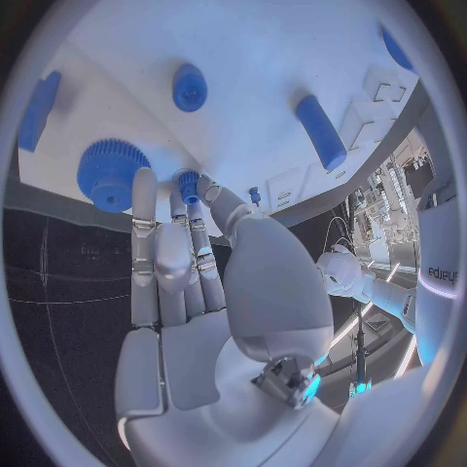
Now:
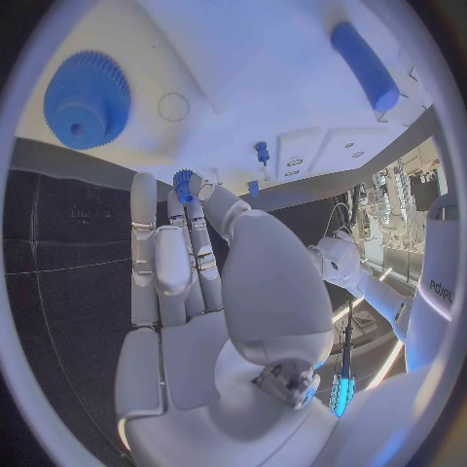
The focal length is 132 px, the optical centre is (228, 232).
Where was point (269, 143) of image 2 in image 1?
[259, 186]
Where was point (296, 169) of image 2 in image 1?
[286, 200]
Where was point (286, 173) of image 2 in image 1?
[278, 204]
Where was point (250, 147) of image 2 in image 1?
[244, 192]
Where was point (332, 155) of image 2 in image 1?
[316, 182]
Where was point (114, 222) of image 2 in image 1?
[122, 258]
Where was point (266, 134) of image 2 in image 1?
[256, 181]
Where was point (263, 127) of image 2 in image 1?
[253, 178]
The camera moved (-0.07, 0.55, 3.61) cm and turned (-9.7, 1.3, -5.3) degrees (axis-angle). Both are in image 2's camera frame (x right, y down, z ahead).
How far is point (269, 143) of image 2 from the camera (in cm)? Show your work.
In image 1: (259, 186)
Lens distortion: too large to triangulate
Depth ≈ 14.2 cm
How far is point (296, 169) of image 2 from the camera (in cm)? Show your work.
In image 1: (286, 200)
Lens distortion: too large to triangulate
Depth ≈ 19.9 cm
